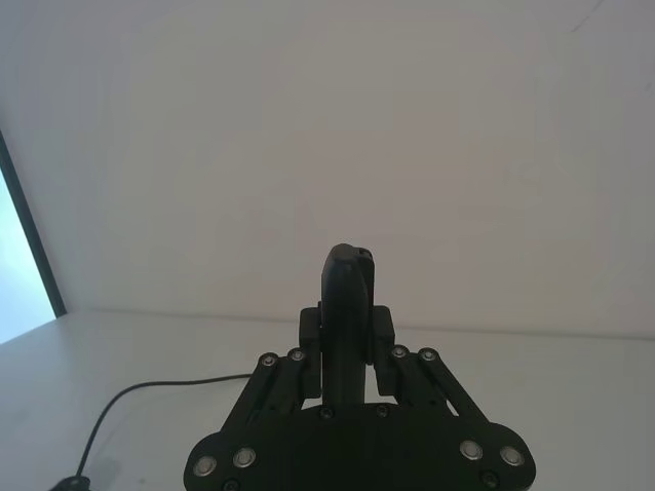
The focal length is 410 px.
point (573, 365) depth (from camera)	0.473 meters.
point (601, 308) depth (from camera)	0.546 meters.
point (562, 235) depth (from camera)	0.527 meters.
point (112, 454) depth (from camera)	0.407 meters.
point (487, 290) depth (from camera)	0.579 meters.
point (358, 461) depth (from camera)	0.097 meters.
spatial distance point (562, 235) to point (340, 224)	0.300 meters.
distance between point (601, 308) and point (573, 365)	0.124 meters.
